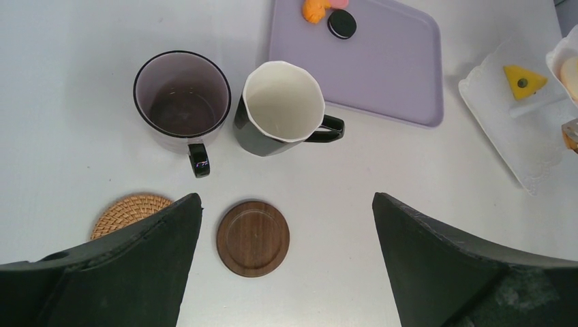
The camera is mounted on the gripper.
<question>gripper pushed 70 centimetres where it points... still short of the lilac tray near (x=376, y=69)? (Y/N)</question>
<answer>N</answer>
<question>How far is the wooden coaster near (x=253, y=228) from my fingertips (centimetres)? Round it. Say it as you would aloud.</question>
<answer>Twenty-two centimetres</answer>
<question>For this image, determine the depth of the glossy round mauve mug near (x=181, y=91). Report lengths in centimetres. Round it. Say it as you would aloud.</question>
<answer>Thirty-five centimetres</answer>
<question>What side-to-side motion aligns the claw with the lilac tray (centimetres)? Round it. Say it as you would aloud.</question>
<answer>Right fourteen centimetres</answer>
<question>Horizontally speaking, is the glossy round mauve mug near (x=181, y=91) right of the tool tip? (Y/N)</question>
<answer>N</answer>
